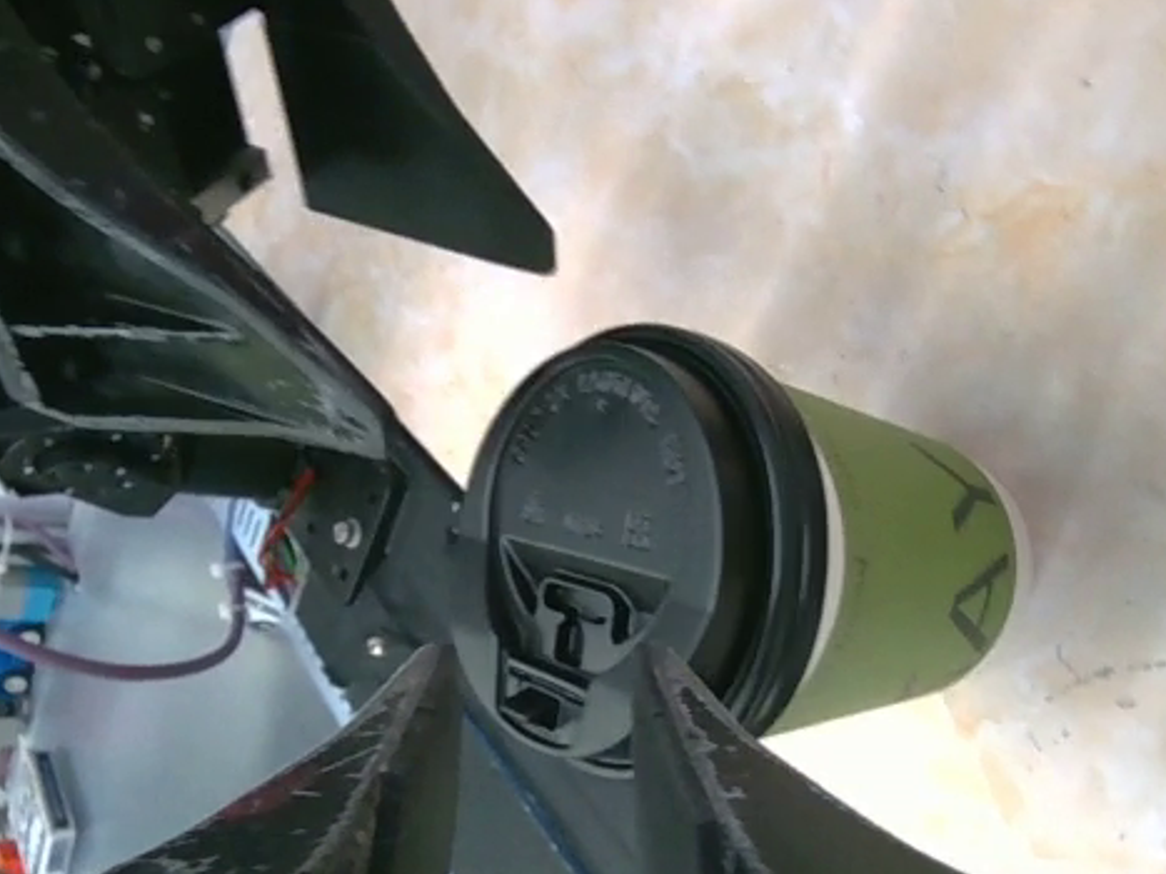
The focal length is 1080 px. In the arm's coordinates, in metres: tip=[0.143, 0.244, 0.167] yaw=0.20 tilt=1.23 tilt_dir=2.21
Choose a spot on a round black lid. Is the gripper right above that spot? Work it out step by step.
Round black lid: pixel (615, 505)
Spot straight below the gripper: (781, 665)
Error right in the picture ~ -0.023 m
Error up in the picture ~ 0.028 m
Picture right, in the arm's axes = (cos(yaw), sin(yaw)) = (cos(0.20), sin(0.20)) = (0.980, 0.199)
Picture up, in the arm's axes = (-sin(yaw), cos(yaw)) = (-0.199, 0.980)
Move = error right * picture right + error up * picture up = -0.023 * (0.980, 0.199) + 0.028 * (-0.199, 0.980) = (-0.028, 0.023) m
New position = tip + move = (0.143, 0.244) + (-0.028, 0.023) = (0.115, 0.267) m
Distance to move = sqrt((-0.028)**2 + 0.023**2) = 0.036 m
Lined up (within 0.02 m)? 0.036 >= 0.02, so no
